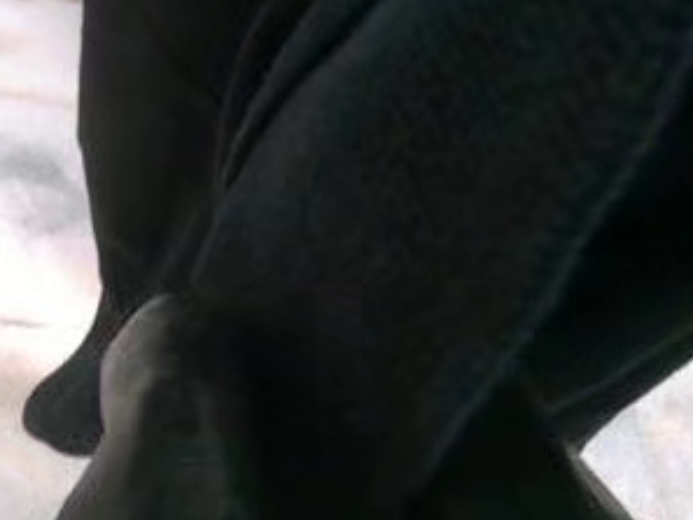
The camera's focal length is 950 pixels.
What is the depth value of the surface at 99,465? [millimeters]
about 62 millimetres
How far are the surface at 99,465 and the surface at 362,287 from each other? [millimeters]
about 22 millimetres
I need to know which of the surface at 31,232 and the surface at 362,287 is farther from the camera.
the surface at 31,232
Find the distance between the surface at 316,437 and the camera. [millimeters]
about 69 millimetres
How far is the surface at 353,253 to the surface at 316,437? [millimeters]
about 14 millimetres
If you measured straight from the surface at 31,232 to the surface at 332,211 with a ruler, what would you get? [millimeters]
about 750 millimetres
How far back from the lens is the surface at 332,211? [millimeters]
about 69 millimetres
